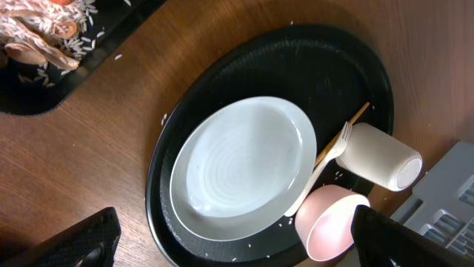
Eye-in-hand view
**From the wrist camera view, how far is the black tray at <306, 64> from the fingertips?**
22.6 cm

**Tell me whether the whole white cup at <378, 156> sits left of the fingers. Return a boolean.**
False

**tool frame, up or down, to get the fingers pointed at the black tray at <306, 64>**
Up

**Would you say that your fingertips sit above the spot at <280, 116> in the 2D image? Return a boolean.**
False

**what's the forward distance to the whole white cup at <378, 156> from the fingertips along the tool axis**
19.5 cm

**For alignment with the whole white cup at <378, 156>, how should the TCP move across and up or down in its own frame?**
18.1 cm to the right, 9.0 cm down

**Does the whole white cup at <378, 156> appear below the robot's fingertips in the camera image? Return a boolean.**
False

